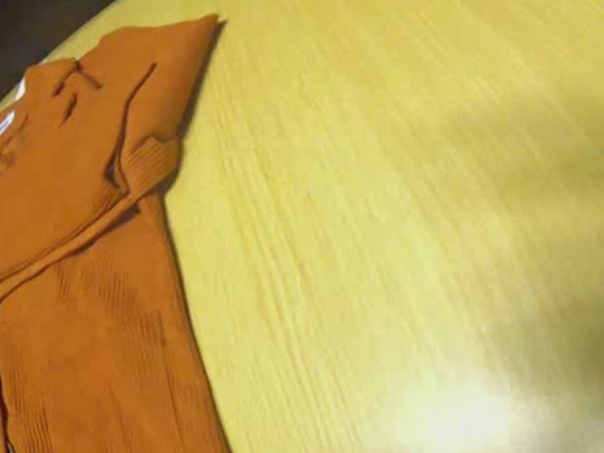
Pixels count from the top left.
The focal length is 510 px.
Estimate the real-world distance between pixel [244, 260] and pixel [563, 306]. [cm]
16 centimeters
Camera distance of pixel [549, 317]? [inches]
7 inches
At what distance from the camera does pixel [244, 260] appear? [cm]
26 centimeters
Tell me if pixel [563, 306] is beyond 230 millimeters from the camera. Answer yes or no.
No
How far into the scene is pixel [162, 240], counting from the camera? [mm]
288 millimeters
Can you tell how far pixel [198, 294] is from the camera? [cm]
27 centimeters
